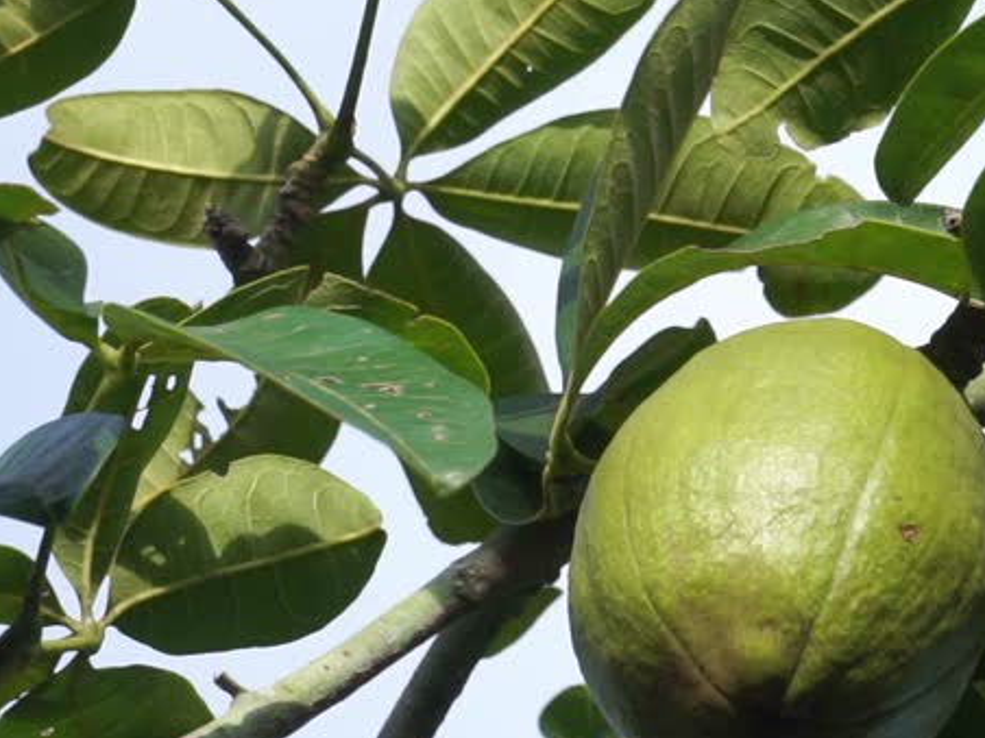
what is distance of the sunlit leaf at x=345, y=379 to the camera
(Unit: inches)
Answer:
30.5
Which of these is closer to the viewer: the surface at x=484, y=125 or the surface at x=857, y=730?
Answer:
surface at x=857, y=730
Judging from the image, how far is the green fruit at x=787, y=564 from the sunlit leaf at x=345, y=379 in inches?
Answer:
4.6
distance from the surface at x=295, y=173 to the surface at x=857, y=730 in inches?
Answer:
13.6
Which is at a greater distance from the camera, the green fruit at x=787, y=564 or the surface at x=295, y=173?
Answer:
surface at x=295, y=173
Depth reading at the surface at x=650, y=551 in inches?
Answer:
29.3
